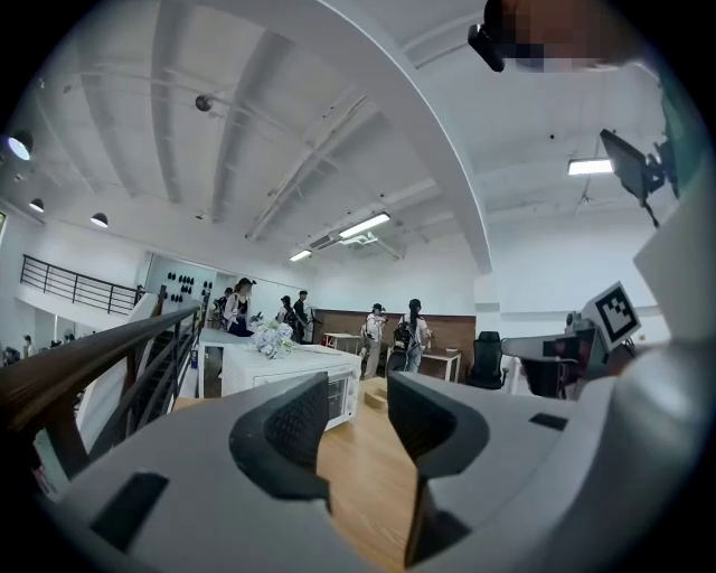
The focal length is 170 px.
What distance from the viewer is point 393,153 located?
80.09 inches

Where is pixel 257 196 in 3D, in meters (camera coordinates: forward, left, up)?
(3.275, 2.266, 2.127)

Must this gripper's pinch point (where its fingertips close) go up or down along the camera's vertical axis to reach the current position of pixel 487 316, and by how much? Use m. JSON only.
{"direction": "down", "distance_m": 0.427}

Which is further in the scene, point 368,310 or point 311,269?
point 311,269

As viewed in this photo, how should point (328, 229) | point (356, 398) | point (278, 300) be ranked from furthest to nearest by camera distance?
point (278, 300) → point (328, 229) → point (356, 398)

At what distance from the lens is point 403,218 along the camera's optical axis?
10.724 feet

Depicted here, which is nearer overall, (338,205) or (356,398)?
(356,398)

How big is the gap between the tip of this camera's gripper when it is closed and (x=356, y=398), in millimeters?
609

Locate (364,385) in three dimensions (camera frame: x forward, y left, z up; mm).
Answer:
(1026, -50, -639)

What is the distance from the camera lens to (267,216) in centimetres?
374.7

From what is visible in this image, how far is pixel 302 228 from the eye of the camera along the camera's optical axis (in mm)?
4505

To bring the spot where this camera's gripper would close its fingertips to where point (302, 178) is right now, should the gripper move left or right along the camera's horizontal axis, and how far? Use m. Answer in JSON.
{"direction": "left", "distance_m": 0.947}

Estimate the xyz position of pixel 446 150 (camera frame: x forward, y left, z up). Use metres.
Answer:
(0.774, -0.541, 0.832)

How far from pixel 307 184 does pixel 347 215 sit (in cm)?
115.0

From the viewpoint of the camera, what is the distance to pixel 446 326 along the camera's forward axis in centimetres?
318.7

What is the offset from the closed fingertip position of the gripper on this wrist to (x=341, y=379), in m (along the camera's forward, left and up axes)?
(0.437, 0.060, -0.265)

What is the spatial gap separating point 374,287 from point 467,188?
3703mm

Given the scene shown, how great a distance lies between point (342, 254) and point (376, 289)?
1.672 meters

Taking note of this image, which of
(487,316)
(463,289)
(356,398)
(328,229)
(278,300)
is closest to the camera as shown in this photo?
(356,398)

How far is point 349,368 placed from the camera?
22.42 inches

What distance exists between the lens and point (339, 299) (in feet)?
18.091

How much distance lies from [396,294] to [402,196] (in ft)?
7.519

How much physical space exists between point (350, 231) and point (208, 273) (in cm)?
542.4

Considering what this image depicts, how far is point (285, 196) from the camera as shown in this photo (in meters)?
3.037

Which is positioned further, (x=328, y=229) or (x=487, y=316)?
(x=328, y=229)

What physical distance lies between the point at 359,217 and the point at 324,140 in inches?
71.57

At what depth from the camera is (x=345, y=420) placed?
54.7 centimetres
